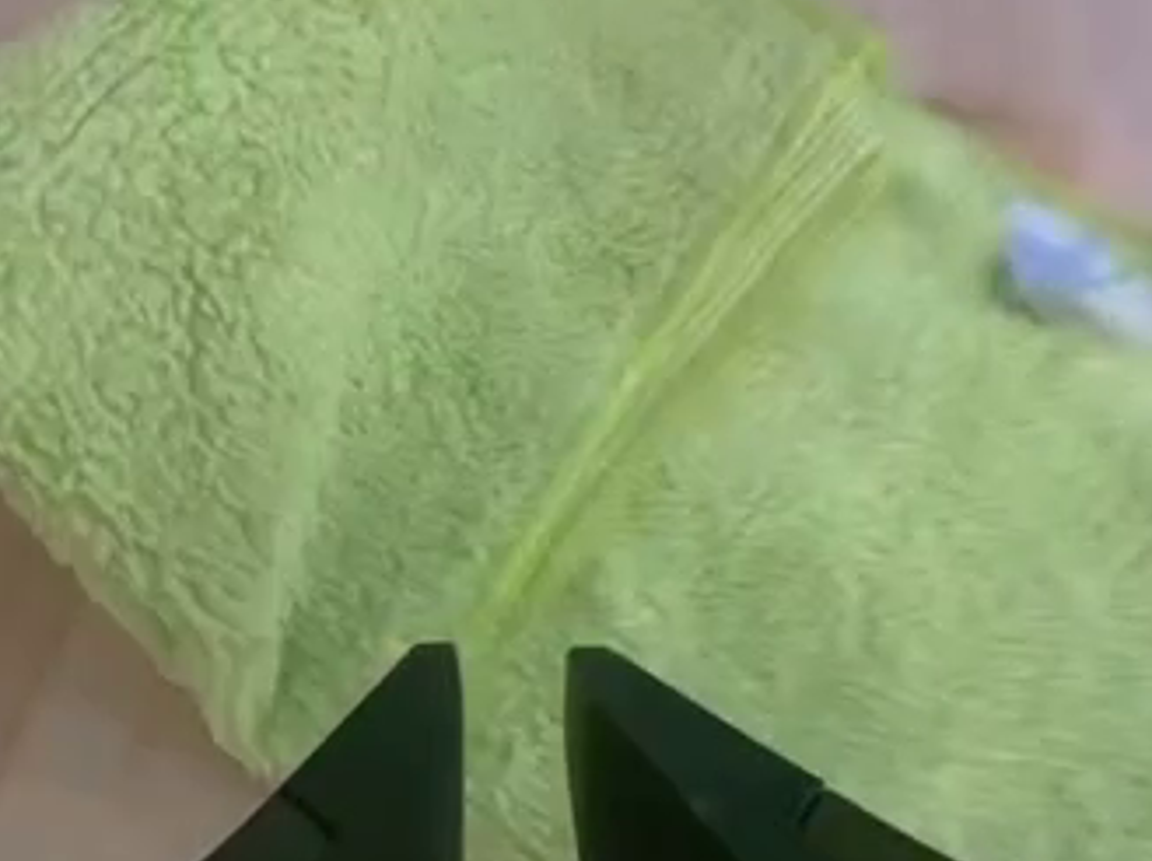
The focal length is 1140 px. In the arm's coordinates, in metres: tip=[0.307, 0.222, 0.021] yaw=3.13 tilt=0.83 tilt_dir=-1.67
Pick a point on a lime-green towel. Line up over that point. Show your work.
Lime-green towel: at (716, 400)
Going straight down, the gripper lands at: (497, 780)
Offset right in the picture ≈ 0.032 m
Offset up in the picture ≈ 0.055 m
Picture right, in the arm's axes = (cos(yaw), sin(yaw)) = (cos(3.13), sin(3.13)) = (-1.000, 0.012)
Picture up, in the arm's axes = (-sin(yaw), cos(yaw)) = (-0.012, -1.000)
Move = offset right × picture right + offset up × picture up = 0.032 × (-1.000, 0.012) + 0.055 × (-0.012, -1.000) = (-0.033, -0.055) m
New position = tip + move = (0.307, 0.222) + (-0.033, -0.055) = (0.274, 0.167) m
Distance to move = √((-0.033)² + (-0.055)²) = 0.064 m
Lined up to begin with (within 0.02 m)? 0.064 ≥ 0.02, so no
